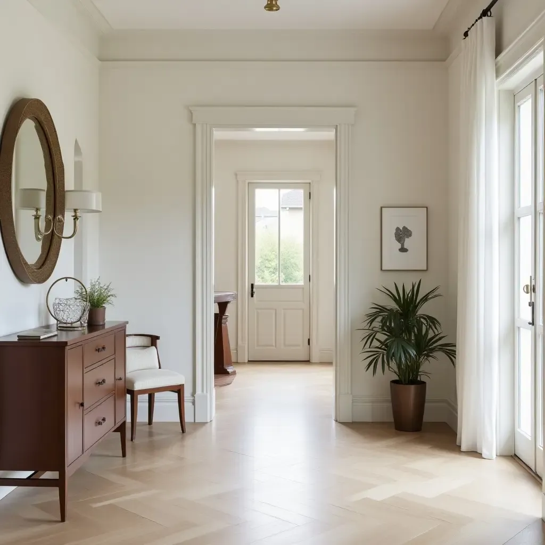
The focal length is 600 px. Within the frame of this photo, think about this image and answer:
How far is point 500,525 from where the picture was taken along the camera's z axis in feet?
9.75

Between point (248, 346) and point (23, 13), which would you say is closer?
point (23, 13)

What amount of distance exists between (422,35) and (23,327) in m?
3.87

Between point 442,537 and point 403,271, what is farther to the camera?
point 403,271

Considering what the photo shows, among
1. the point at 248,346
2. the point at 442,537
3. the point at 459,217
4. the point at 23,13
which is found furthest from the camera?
the point at 248,346

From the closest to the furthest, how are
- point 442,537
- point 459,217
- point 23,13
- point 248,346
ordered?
1. point 442,537
2. point 23,13
3. point 459,217
4. point 248,346

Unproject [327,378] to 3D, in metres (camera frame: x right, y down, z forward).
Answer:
(0.63, 1.23, 7.01)

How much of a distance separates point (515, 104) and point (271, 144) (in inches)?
173

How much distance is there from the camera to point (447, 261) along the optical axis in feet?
16.6

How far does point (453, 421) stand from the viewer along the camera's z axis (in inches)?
190

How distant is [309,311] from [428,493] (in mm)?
4913

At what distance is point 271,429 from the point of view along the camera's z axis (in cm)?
477

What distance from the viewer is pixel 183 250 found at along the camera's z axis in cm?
511

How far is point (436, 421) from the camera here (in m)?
5.06

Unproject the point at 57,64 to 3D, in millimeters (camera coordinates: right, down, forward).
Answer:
(-1486, -1438, 4168)

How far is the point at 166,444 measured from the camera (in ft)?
14.3

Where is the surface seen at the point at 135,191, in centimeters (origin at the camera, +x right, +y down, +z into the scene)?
(-116, -69, 512)

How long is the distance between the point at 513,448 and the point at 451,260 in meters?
1.55

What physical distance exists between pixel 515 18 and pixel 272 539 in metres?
3.30

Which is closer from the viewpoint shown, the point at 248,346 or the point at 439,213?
the point at 439,213

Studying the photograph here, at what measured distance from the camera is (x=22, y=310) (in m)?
3.57

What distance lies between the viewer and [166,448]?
14.0 ft

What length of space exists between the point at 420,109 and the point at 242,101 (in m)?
1.50
